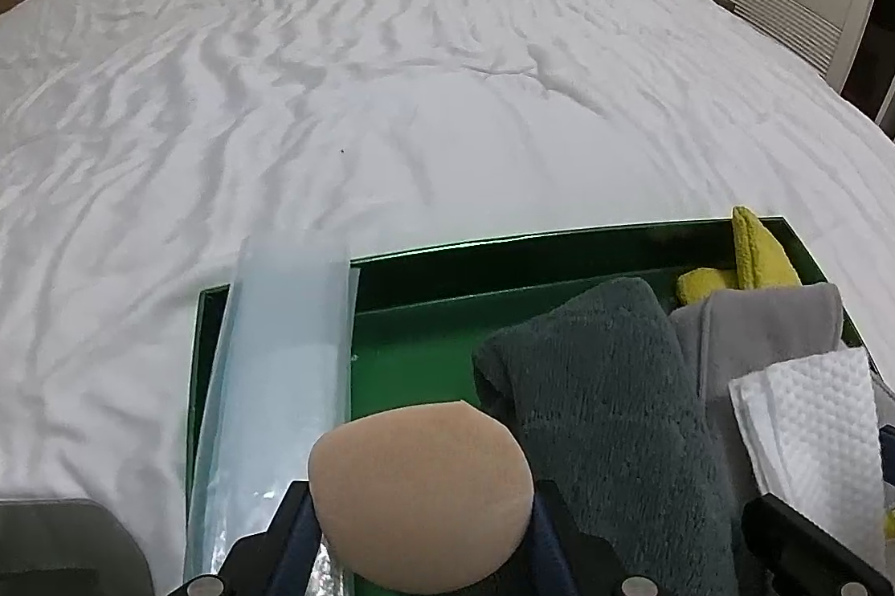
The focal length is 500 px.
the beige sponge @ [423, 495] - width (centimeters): 4.7
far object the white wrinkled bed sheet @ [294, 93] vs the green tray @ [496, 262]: white wrinkled bed sheet
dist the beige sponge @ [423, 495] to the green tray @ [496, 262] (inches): 4.4
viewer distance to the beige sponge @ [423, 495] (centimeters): 10.3
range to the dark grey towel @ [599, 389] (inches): 4.9
